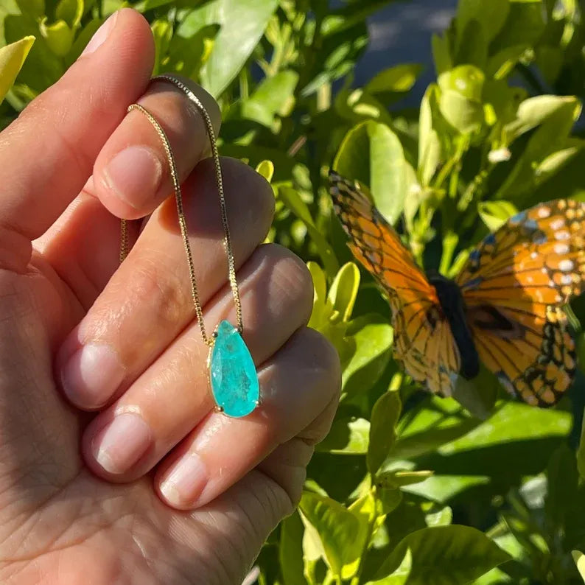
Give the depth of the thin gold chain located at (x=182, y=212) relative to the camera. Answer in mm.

220 millimeters, roughly.

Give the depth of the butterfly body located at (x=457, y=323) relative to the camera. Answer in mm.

310 millimeters, roughly.

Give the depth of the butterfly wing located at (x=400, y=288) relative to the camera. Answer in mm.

274 millimeters, roughly.

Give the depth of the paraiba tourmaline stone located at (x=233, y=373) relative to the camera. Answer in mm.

214 millimeters, roughly.

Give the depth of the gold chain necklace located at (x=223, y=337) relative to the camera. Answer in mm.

217 millimeters, roughly.

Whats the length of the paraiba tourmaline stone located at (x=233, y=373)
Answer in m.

Roughly 0.018 meters.

